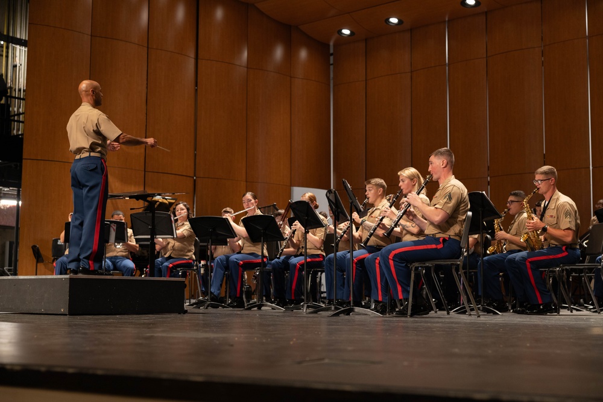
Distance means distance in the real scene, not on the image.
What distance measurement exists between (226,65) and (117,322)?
6.68m

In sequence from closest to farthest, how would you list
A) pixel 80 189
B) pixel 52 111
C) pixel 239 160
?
pixel 80 189 → pixel 52 111 → pixel 239 160

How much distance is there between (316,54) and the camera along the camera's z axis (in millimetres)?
10203

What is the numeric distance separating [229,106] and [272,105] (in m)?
0.75

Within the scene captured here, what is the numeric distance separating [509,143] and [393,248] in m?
5.09

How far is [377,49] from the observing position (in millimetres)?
10016

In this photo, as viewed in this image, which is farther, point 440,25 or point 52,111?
point 440,25

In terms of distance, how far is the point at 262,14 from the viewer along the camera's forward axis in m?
9.50

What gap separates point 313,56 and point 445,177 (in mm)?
6074

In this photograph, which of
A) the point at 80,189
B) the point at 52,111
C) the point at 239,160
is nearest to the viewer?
the point at 80,189

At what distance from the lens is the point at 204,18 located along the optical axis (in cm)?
891

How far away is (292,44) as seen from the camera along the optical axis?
9.89 metres

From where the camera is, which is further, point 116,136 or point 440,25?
point 440,25

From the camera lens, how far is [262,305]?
5.70 metres

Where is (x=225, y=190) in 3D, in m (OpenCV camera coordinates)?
(-1.07, -0.15, 8.87)

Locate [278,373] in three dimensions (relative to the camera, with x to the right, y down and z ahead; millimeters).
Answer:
(-39, 291, 1070)

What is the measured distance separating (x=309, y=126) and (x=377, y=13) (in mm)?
1981

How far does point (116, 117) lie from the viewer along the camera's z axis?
26.1 feet

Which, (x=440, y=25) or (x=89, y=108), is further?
(x=440, y=25)

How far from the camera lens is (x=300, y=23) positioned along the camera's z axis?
974 cm

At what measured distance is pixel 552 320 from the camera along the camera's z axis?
3.56 meters

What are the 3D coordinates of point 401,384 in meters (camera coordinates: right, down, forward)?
(0.15, 0.28, 0.96)

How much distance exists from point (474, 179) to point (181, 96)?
4.25 meters
